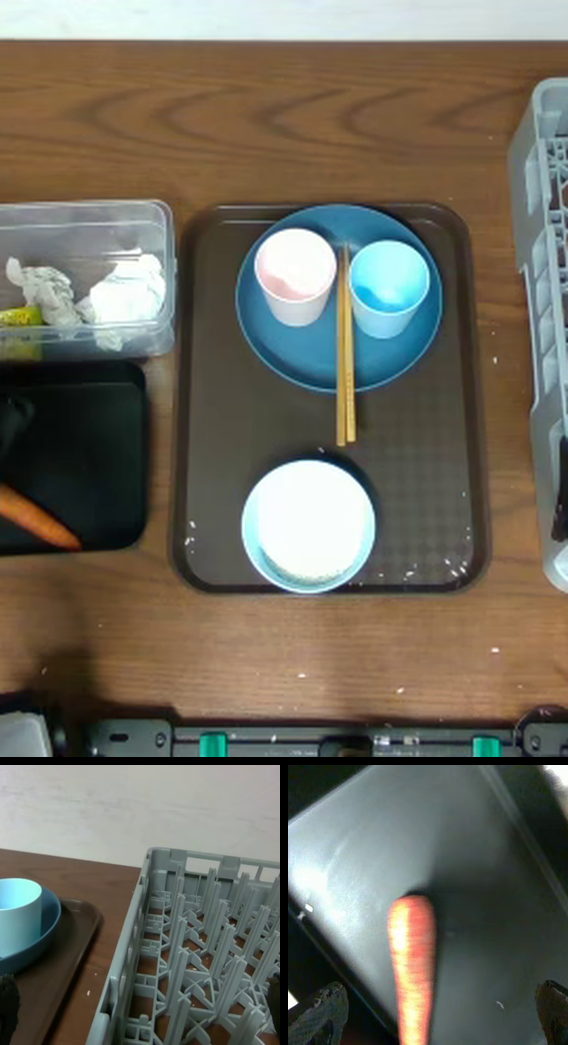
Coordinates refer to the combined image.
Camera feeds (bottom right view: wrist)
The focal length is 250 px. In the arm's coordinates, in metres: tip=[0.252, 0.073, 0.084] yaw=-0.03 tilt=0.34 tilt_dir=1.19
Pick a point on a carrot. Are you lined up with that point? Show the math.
Carrot: pixel (411, 968)
Where the gripper would land: (425, 942)
Offset right in the picture ~ -0.008 m
Offset up in the picture ~ -0.017 m
Picture right, in the arm's axes = (cos(yaw), sin(yaw)) = (cos(-0.03), sin(-0.03)) = (1.000, -0.030)
Picture up, in the arm's axes = (-sin(yaw), cos(yaw)) = (0.030, 1.000)
Move = offset right * picture right + offset up * picture up = -0.008 * (1.000, -0.030) + (-0.017) * (0.030, 1.000) = (-0.009, -0.017) m
New position = tip + move = (0.252, 0.073) + (-0.009, -0.017) = (0.243, 0.056) m
Length of the move = sqrt((-0.009)**2 + (-0.017)**2) = 0.019 m
Lined up (within 0.02 m)? 0.019 < 0.02, so yes
